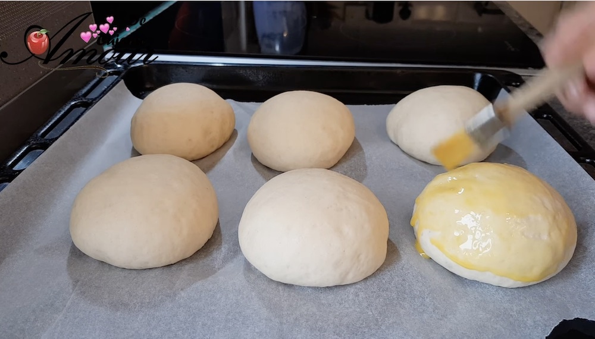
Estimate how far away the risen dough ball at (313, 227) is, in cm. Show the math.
Endpoints: (237, 227), (389, 227)
Actual size: about 9.8 cm
Apparent size = 389 - 237 = 152 px
Focal length: about 390 px
Depth = focal length * actual size / apparent size = 390 * 9.8 / 152 = 25.1 cm
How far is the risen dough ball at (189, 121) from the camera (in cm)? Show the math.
Endpoints: (130, 121), (235, 121)
Actual size: about 9.5 cm
Apparent size = 235 - 130 = 105 px
Depth = focal length * actual size / apparent size = 390 * 9.5 / 105 = 35.3 cm
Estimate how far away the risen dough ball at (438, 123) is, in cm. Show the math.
Endpoints: (468, 86), (412, 157)
Actual size: about 8.2 cm
Apparent size = sqrt((468 - 412)^2 + (157 - 86)^2) = 90 px
Depth = focal length * actual size / apparent size = 390 * 8.2 / 90 = 35.5 cm
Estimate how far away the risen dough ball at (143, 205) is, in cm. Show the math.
Endpoints: (70, 211), (218, 211)
Actual size: about 10.0 cm
Apparent size = 218 - 70 = 148 px
Depth = focal length * actual size / apparent size = 390 * 10.0 / 148 = 26.4 cm
